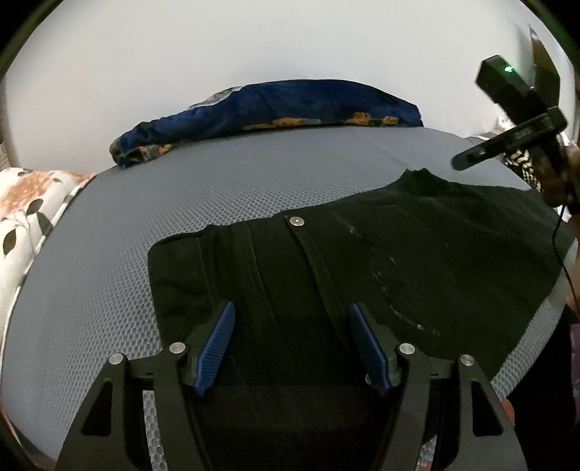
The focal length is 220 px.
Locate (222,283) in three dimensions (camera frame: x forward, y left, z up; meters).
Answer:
(0.127, 0.041, -0.023)

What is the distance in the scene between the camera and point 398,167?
0.311 meters

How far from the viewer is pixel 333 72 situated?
18.33 inches

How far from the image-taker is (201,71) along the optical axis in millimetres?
393

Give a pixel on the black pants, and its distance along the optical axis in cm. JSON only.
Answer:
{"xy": [363, 276], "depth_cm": 13.7}

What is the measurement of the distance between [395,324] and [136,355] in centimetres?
17.2

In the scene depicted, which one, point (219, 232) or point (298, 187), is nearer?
point (219, 232)

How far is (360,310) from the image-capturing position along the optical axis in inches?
3.98

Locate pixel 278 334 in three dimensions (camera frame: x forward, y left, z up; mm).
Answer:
(108, 6, -46)

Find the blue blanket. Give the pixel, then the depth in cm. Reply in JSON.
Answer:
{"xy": [268, 109], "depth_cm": 41.4}

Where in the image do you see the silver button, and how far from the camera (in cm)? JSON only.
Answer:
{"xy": [295, 221], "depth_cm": 16.1}

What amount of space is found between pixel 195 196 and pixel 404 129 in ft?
1.834

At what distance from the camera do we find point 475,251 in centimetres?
15.3

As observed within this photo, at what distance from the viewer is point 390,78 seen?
492mm

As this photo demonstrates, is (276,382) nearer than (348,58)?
Yes

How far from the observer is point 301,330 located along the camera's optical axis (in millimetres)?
109

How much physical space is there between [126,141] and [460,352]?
2.063ft

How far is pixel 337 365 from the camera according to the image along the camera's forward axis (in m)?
0.097

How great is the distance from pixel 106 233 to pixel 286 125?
41.9cm

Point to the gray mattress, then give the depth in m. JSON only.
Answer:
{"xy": [181, 203], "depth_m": 0.250}

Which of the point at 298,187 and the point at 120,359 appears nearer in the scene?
the point at 120,359
